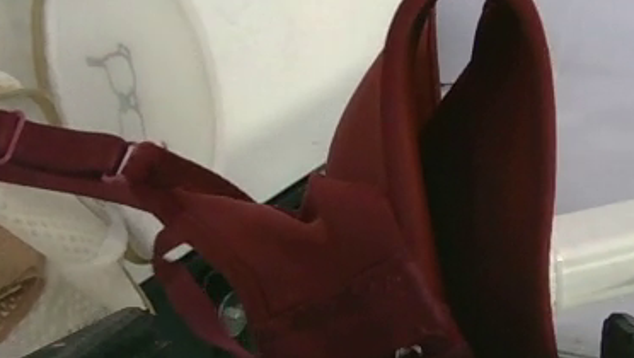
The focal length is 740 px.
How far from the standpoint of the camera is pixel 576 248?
1.462 feet

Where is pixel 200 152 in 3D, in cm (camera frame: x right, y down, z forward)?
(-6.7, -1.5, 44.7)

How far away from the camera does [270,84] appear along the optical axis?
50.7 centimetres

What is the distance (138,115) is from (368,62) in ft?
0.822

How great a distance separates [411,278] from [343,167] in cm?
2.6

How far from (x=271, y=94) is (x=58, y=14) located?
172mm

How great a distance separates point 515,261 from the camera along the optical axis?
0.413 feet

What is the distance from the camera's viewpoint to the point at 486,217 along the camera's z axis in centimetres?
12.8

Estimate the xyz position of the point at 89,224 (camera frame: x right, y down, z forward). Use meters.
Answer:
(-0.085, 0.018, 0.292)

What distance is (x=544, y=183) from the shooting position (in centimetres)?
12.0

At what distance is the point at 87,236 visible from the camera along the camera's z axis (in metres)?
0.289

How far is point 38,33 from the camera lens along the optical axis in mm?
357

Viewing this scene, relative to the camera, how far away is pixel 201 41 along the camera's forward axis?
44.3 cm

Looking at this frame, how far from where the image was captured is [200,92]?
0.445m

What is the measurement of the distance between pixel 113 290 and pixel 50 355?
18.8cm

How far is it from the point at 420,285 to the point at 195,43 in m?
0.338

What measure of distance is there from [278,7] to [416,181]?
0.397 m

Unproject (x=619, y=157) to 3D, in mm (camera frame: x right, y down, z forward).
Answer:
(292, -21, 685)
